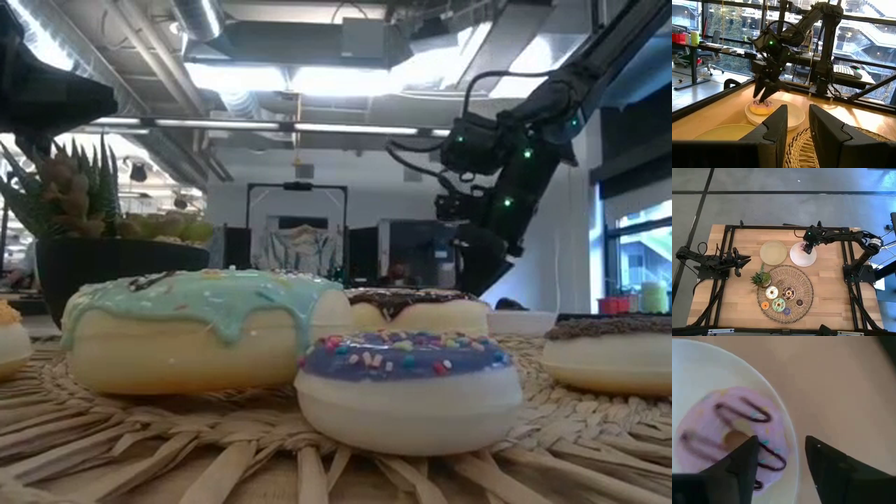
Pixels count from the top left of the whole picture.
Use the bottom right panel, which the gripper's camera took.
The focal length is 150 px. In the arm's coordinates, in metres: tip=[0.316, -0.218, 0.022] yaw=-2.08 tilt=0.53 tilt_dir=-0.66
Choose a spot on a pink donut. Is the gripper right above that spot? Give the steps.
Pink donut: at (709, 438)
Going straight down, the gripper lands at: (777, 445)
Offset right in the picture ~ -0.051 m
Offset up in the picture ~ 0.003 m
Picture right, in the arm's axes = (cos(yaw), sin(yaw)) = (cos(-2.08), sin(-2.08)) = (-0.487, -0.873)
Picture up, in the arm's axes = (-sin(yaw), cos(yaw)) = (0.873, -0.487)
Move = offset right * picture right + offset up * picture up = -0.051 * (-0.487, -0.873) + 0.003 * (0.873, -0.487) = (0.027, 0.043) m
Goal = tip + move = (0.316, -0.218) + (0.027, 0.043) = (0.343, -0.175) m
Length of the move = sqrt(0.027**2 + 0.043**2) = 0.051 m
Lined up (within 0.02 m)? 0.051 >= 0.02, so no
